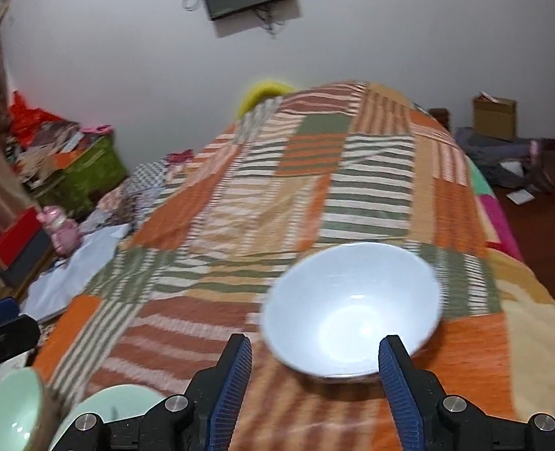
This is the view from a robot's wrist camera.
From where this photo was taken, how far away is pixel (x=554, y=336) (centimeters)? It's 18.2 centimeters away.
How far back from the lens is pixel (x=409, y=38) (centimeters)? Approximately 121.8 centimeters.
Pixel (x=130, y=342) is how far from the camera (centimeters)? The depth is 32.8 centimeters.
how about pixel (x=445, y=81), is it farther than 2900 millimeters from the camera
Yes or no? No
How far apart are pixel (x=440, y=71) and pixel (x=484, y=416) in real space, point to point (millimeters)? Estimated: 1648 millimeters.
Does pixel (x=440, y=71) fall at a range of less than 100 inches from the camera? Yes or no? Yes
